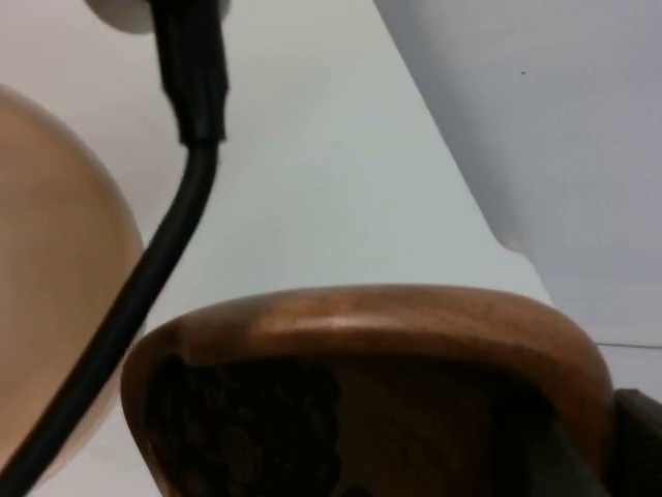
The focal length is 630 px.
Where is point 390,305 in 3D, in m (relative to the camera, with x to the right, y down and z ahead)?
(0.009, 0.006, 0.097)

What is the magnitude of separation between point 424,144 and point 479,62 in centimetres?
8.1

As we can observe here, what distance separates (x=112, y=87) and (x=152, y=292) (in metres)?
0.333

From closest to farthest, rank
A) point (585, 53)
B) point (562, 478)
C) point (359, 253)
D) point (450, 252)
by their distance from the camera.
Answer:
point (562, 478), point (585, 53), point (359, 253), point (450, 252)

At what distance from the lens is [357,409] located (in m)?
0.114

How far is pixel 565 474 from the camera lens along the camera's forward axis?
87 mm

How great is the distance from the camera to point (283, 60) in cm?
47.5

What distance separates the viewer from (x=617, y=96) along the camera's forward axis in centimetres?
45.3

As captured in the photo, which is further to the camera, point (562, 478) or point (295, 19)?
point (295, 19)

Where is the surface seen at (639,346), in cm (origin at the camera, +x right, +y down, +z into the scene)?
(29.0, 7.5, 59.6)

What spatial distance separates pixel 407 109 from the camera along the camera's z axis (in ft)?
1.803

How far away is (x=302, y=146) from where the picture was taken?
480 mm

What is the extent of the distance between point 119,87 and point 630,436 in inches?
14.59

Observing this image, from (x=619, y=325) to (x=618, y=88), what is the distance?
9.60 inches

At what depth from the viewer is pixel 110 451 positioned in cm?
38.2

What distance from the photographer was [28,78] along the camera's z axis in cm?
36.7

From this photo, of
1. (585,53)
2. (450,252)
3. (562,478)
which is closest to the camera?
(562,478)

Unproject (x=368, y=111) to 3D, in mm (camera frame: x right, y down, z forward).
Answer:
(32, -129, 523)

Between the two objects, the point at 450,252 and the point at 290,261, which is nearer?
the point at 290,261

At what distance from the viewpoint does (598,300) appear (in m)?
0.594

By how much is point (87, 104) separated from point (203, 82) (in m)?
0.317

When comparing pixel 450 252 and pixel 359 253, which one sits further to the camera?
pixel 450 252

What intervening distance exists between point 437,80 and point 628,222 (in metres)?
0.200
